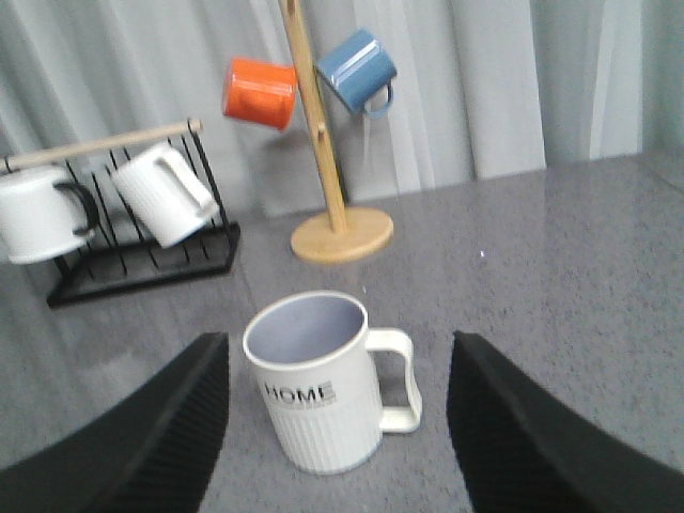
<question>I'd like to know the width of the cup at (310, 346). A rough figure will do. Tell me briefly.</question>
<answer>Something like 10 centimetres.</answer>
<question>Distance of the cup at (310, 346) from the lens? A rough figure will do. Answer in a sentence.</question>
<answer>Its depth is about 39 centimetres.</answer>
